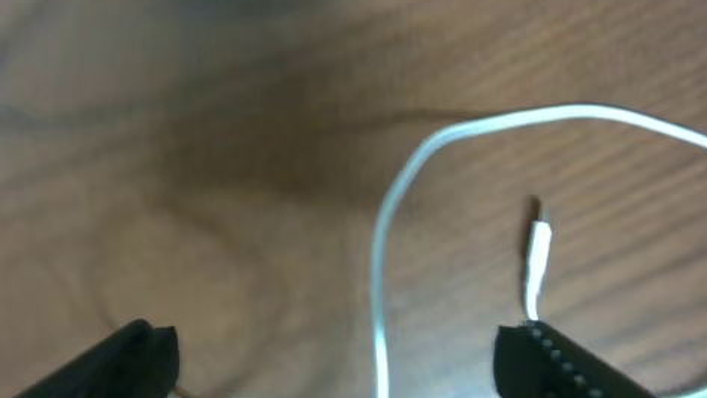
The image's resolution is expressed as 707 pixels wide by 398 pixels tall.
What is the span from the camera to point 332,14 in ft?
0.66

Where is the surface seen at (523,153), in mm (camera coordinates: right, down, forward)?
(68, -18, 196)

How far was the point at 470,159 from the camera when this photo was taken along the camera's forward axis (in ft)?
0.64

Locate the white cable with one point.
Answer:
[380,282]

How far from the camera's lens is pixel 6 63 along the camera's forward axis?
0.656ft

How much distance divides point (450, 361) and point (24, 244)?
7.02 inches

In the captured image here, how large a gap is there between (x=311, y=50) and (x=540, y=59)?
3.71 inches

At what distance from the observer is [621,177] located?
19.5cm

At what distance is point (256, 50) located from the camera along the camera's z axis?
0.20m

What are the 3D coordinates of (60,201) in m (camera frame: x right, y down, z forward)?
(-0.121, 0.001, 0.196)

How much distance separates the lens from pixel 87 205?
0.20 metres

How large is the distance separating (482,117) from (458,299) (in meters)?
0.07

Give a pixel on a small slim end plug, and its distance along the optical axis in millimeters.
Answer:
[537, 259], 193 millimeters

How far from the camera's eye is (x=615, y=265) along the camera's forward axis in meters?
0.19

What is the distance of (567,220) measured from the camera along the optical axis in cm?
19.4

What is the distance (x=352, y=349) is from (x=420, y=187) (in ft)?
0.23
